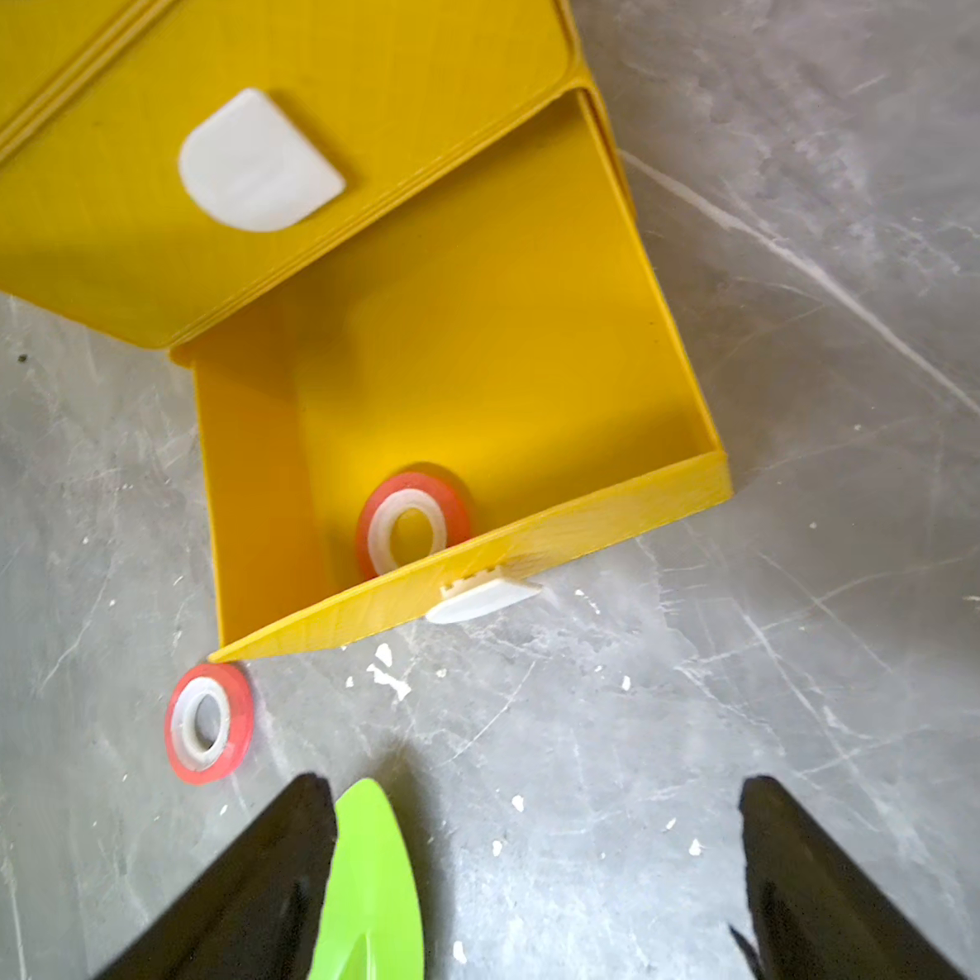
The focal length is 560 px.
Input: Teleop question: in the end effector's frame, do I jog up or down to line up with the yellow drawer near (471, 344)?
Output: It's up.
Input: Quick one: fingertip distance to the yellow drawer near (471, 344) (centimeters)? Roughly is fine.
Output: Around 19 cm, I'd say.
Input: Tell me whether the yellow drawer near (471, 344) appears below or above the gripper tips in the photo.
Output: In the photo, the yellow drawer near (471, 344) is above the gripper tips.
